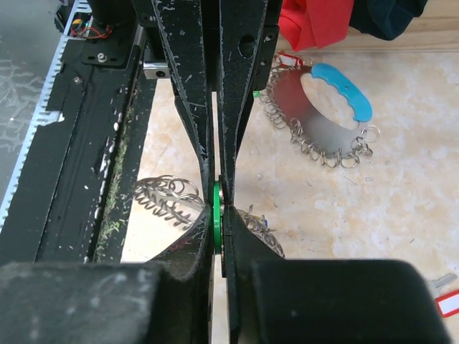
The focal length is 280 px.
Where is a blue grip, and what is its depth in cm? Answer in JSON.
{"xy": [323, 71], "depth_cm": 42.6}
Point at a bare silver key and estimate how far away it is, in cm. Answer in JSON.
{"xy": [435, 284], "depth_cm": 33.2}
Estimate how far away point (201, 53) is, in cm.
12.2
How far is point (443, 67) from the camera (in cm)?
43.0
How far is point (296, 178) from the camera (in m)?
0.376
